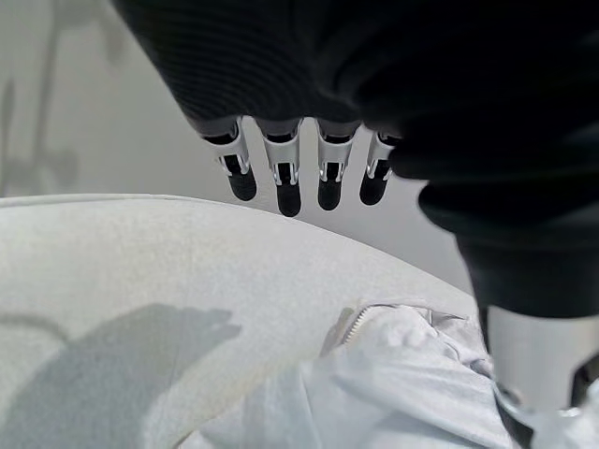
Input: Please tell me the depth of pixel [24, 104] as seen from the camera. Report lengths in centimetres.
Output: About 40.5 centimetres.
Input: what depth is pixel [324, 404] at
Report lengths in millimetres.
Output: About 166 millimetres.
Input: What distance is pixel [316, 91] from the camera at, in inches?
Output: About 2.8 inches.
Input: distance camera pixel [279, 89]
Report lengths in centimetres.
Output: About 7.2 centimetres.
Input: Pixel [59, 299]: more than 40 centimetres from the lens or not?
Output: No.
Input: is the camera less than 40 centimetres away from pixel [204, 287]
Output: Yes.
